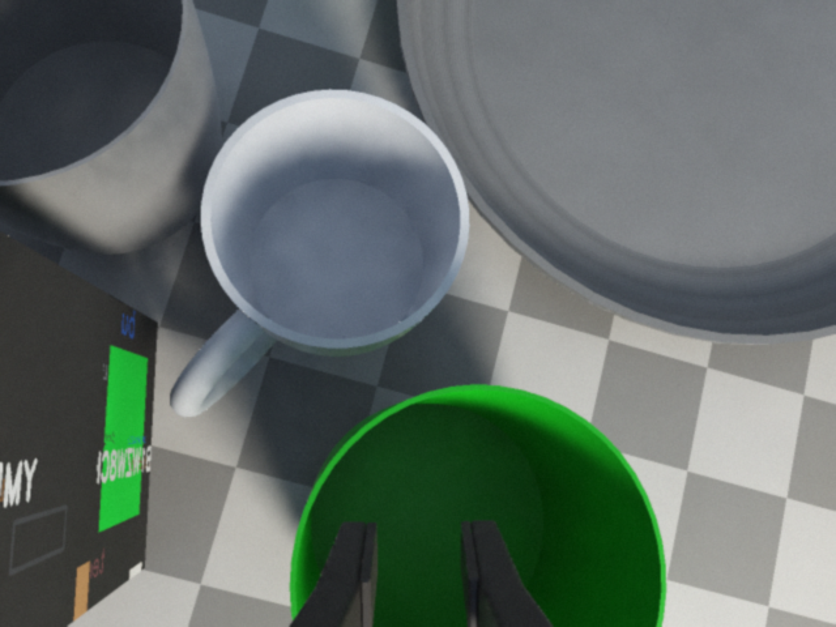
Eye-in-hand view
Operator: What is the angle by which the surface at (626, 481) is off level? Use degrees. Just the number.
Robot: 89
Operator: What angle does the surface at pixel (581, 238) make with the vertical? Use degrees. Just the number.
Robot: 73
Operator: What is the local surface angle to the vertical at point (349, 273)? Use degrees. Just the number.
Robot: 90
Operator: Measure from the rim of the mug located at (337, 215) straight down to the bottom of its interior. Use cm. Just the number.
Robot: 6.2
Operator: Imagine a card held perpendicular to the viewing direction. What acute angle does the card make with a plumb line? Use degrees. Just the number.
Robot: 79
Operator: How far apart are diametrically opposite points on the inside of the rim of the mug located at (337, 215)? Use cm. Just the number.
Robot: 7.2
